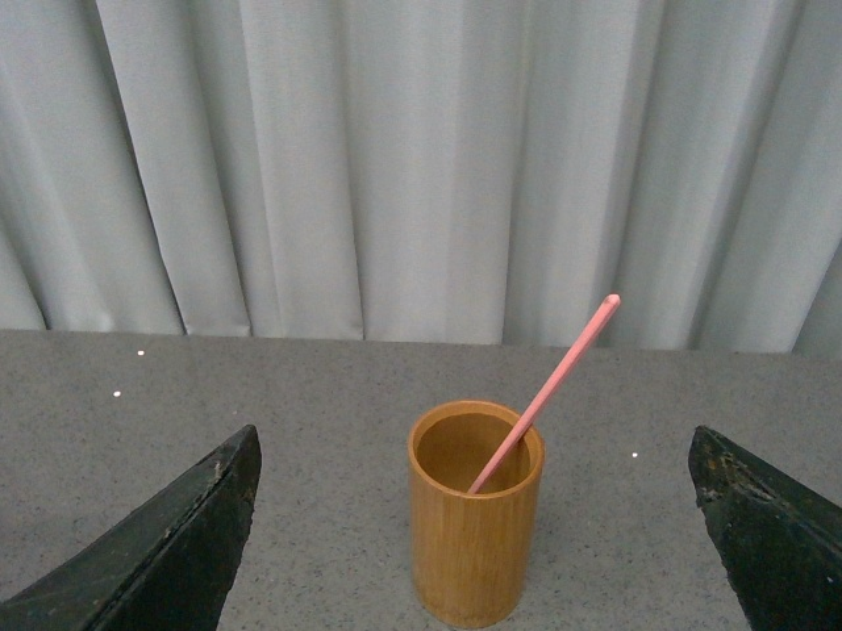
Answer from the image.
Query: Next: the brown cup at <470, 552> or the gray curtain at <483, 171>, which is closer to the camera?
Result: The brown cup
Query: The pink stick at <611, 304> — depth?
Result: 11.3 inches
